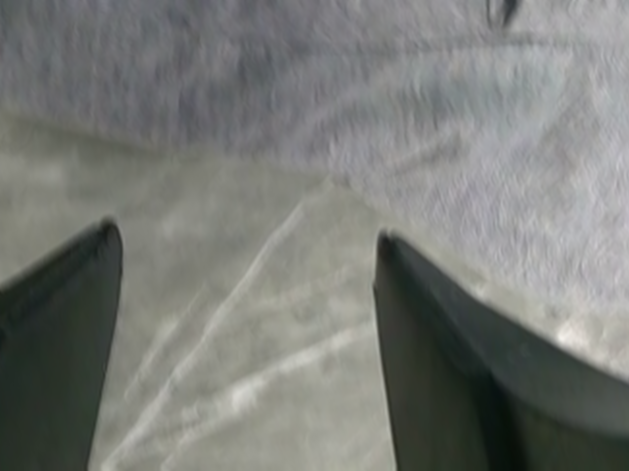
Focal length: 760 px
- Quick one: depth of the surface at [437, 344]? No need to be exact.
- 10 cm or so.
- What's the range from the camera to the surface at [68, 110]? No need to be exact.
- Its depth is about 16 cm.
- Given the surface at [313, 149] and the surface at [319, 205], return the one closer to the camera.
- It looks like the surface at [313, 149] is nearer.
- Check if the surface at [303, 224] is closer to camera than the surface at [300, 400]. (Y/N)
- Y.
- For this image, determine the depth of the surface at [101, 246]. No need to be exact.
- That's 13 cm.
